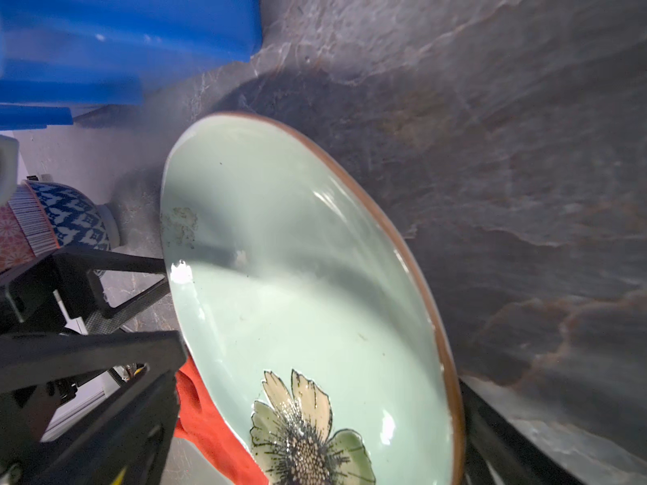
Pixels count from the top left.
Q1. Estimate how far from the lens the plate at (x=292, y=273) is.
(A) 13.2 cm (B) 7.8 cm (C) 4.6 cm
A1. (A)

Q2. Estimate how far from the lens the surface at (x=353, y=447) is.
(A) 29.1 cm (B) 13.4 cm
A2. (B)

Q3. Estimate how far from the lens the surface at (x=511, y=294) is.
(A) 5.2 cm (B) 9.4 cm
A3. (B)

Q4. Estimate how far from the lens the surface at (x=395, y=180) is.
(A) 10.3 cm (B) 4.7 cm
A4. (A)

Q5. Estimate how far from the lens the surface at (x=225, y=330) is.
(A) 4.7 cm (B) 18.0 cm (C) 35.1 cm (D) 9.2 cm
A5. (B)

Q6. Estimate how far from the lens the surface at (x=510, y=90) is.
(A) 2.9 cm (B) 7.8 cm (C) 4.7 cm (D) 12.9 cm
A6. (B)

